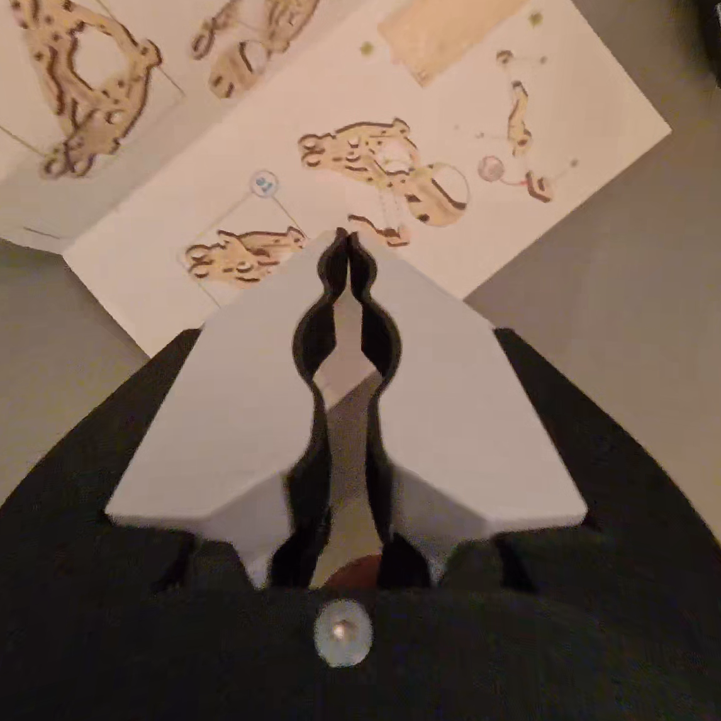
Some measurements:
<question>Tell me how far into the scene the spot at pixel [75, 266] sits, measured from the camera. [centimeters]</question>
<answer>~15.3 cm</answer>
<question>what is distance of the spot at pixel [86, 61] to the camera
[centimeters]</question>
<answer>~10.0 cm</answer>
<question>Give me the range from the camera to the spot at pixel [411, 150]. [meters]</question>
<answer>~0.146 m</answer>
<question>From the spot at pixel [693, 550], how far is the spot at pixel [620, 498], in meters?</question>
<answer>~0.009 m</answer>
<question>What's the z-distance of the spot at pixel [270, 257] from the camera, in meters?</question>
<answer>~0.154 m</answer>
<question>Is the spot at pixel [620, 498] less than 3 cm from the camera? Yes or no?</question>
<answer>No</answer>
